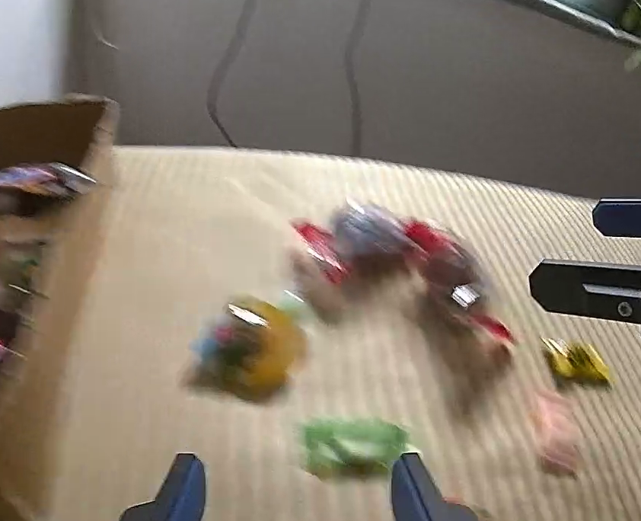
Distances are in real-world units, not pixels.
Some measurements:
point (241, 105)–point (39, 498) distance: 57.9 centimetres
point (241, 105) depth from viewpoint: 62.2 centimetres
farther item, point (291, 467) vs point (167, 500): point (291, 467)
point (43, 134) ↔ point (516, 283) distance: 33.0 centimetres
